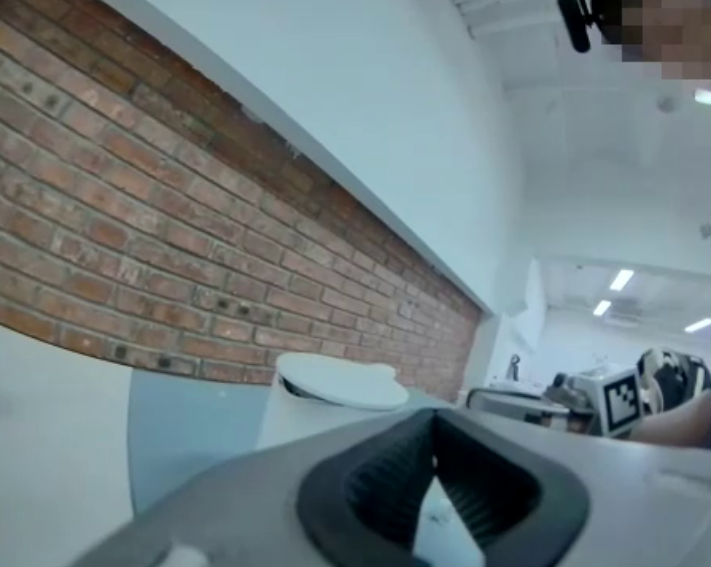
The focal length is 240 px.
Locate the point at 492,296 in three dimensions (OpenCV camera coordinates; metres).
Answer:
(1.059, 0.099, 1.661)

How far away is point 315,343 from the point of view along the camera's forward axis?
82.3 centimetres

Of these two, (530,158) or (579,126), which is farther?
(530,158)

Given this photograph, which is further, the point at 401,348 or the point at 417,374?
the point at 417,374

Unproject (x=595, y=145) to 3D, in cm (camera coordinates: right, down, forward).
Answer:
(217.1, -139.5, 135.1)

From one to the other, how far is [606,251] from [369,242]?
2.11 m

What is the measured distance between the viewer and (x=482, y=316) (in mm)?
1894

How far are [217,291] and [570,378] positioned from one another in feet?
2.38

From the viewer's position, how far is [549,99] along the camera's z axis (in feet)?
3.92

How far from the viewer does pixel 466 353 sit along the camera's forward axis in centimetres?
179.6

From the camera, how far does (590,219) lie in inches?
58.30

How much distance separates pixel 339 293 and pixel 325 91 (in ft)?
2.04

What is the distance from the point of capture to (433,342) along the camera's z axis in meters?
1.37

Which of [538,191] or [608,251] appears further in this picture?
[538,191]

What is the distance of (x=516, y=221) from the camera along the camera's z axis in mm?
1879

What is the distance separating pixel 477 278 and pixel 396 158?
1.01m

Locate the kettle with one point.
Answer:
[330, 385]

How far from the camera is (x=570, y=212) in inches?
64.43
